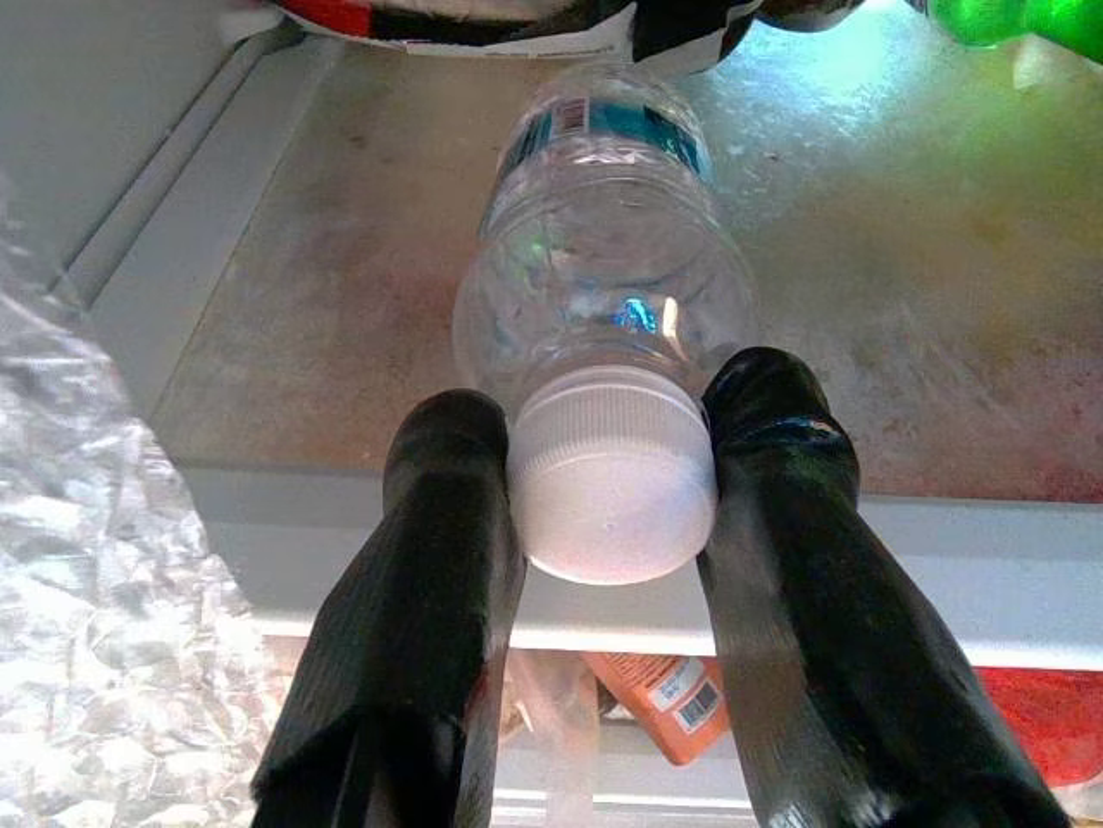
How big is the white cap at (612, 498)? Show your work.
True span ≈ 2.9 cm
Edges: (612, 366), (612, 583)
Apparent span = 583 - 366 = 217 px
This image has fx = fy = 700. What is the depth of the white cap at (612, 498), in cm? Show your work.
Depth = focal length × true span / apparent span = 700 × 2.9 / 217 = 9.4 cm
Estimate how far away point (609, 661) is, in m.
0.277
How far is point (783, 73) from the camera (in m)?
0.296
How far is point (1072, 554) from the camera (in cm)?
13.9
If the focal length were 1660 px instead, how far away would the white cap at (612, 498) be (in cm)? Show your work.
Depth = focal length × true span / apparent span = 1660 × 2.9 / 217 = 22.2 cm
